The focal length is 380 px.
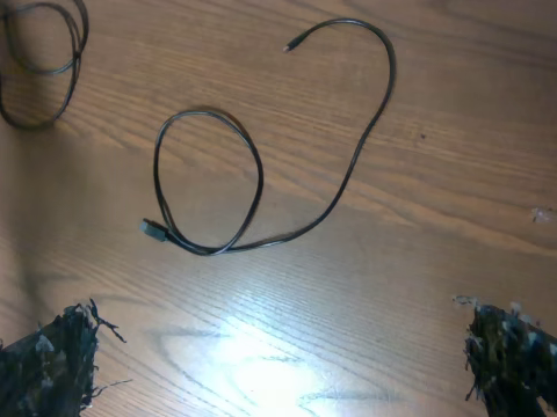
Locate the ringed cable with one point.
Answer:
(252,198)

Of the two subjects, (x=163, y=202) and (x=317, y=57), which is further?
(x=163, y=202)

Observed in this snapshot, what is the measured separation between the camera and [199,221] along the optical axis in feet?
1.51

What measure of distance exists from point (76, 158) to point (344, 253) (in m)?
0.37

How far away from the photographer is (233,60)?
1.502ft

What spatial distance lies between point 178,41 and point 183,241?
0.837ft

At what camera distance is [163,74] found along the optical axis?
0.48 meters

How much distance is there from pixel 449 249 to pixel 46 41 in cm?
59.0

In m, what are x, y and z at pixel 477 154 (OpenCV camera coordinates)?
(0.208, -0.057, 0.395)

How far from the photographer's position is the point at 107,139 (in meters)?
0.49

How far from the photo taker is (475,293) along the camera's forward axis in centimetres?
39.1

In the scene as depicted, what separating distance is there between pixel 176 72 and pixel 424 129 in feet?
1.00

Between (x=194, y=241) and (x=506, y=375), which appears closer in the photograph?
(x=506, y=375)

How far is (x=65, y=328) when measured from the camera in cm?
8.4

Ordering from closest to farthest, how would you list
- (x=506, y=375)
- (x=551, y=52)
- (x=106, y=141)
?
1. (x=506, y=375)
2. (x=551, y=52)
3. (x=106, y=141)

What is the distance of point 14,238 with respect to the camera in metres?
0.52

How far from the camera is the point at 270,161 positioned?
443 mm

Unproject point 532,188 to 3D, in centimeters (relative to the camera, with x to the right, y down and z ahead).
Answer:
(25.7, -2.1, 38.3)
